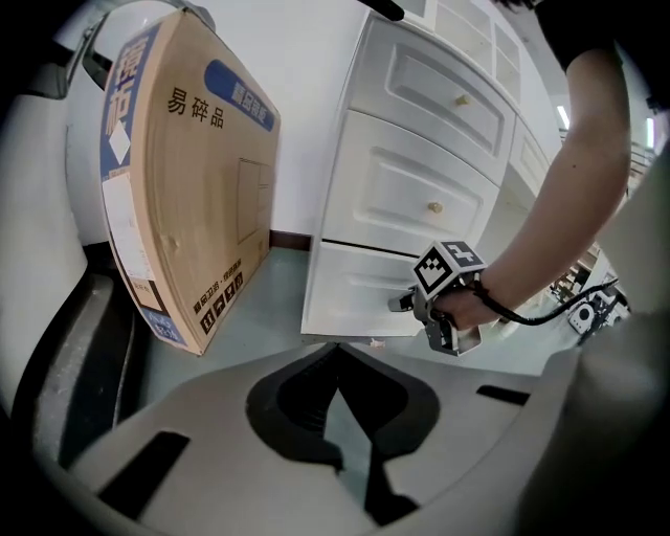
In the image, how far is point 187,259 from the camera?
0.241 metres

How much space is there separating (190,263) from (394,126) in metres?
0.439

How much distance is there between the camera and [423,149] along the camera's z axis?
0.685ft

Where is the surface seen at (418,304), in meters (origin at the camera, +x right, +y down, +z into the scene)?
(0.144, 0.062, 0.251)

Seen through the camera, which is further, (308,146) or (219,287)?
(308,146)

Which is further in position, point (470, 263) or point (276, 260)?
point (276, 260)

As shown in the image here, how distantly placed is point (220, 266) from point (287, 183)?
53.4cm

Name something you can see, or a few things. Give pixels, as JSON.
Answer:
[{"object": "large cardboard box", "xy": [188, 177]}, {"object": "white dressing table", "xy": [419, 106]}]

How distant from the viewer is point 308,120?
0.554 meters

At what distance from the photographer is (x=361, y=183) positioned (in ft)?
0.774

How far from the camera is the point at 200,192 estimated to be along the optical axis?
234mm

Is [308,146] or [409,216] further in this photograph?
[308,146]

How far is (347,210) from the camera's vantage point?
258mm

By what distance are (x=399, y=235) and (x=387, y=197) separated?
7.7 centimetres

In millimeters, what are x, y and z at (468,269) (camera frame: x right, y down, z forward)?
(188, 2, 184)

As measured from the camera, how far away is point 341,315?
1.308 feet

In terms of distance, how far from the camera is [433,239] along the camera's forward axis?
0.984 ft

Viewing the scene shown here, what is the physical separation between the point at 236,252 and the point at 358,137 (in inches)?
17.48
